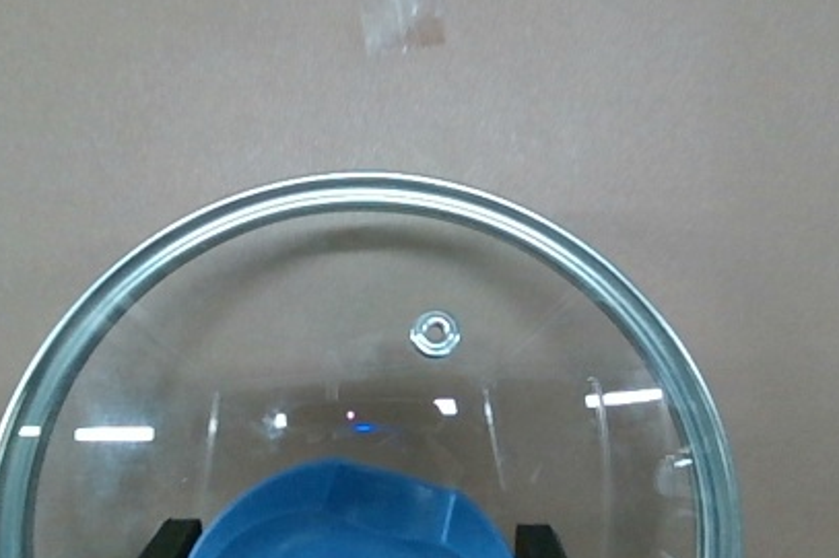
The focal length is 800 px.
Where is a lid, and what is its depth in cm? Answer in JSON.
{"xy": [405, 324], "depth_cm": 23.7}
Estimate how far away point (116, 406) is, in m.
0.235
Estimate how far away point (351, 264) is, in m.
0.236
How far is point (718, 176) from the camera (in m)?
0.236
